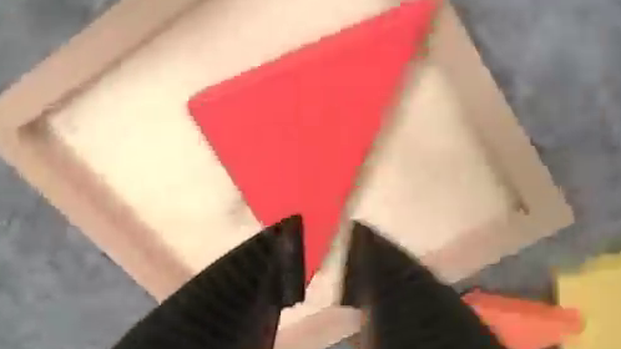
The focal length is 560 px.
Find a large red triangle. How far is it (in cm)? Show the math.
Position in the image: (288, 126)
Edges: (236, 76), (373, 138)
Apparent span = √((373 − 236)² + (138 − 76)²) = 150 px
Real span ≈ 4.0 cm
Distance = focal length × real span / apparent span = 560 × 4.0 / 150 = 14.9 cm
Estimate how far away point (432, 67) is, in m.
0.16
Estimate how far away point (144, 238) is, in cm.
17.6
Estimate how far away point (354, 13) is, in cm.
14.9
